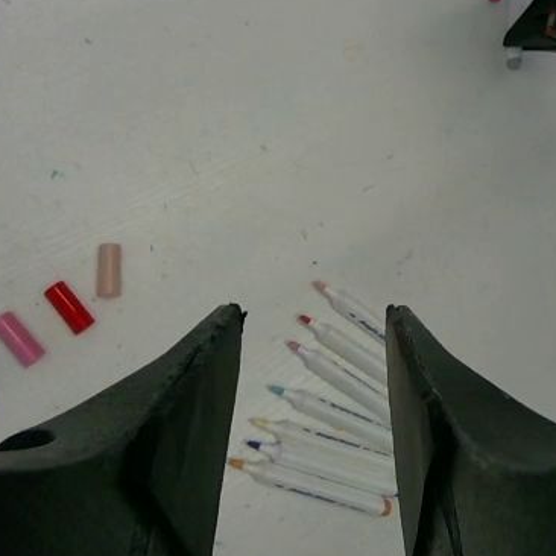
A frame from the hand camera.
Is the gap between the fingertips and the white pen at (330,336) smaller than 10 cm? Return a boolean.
false
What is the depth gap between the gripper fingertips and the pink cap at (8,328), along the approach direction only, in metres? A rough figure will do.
0.08
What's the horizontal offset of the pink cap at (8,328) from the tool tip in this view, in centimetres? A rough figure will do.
left 18
